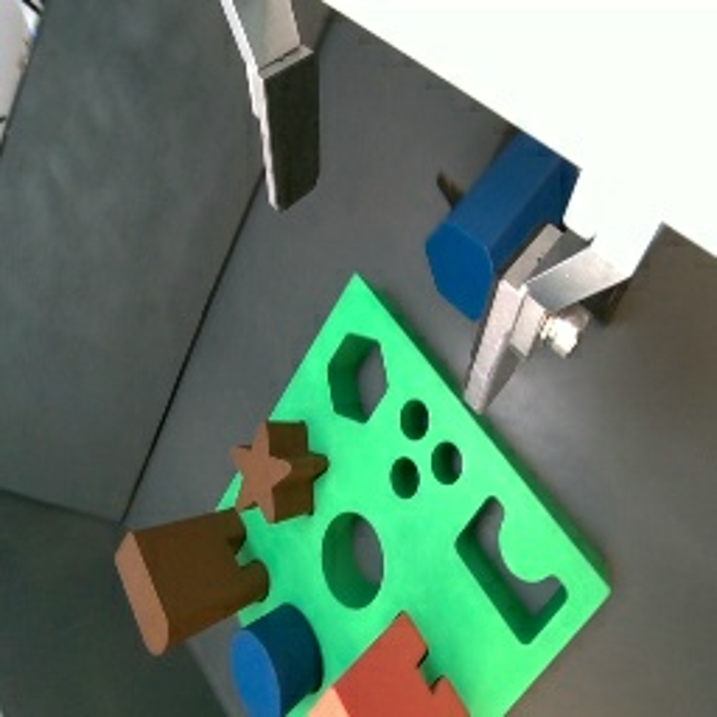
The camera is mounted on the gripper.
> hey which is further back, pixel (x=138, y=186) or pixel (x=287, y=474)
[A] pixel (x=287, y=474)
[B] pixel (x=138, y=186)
B
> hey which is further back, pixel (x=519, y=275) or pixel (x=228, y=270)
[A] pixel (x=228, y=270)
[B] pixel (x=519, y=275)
A
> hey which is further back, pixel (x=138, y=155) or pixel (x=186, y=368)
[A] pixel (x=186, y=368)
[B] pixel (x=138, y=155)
A
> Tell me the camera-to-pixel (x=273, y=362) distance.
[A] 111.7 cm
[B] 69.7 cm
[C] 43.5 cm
C
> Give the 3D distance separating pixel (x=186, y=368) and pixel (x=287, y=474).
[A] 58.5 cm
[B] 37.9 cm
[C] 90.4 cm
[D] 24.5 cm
D
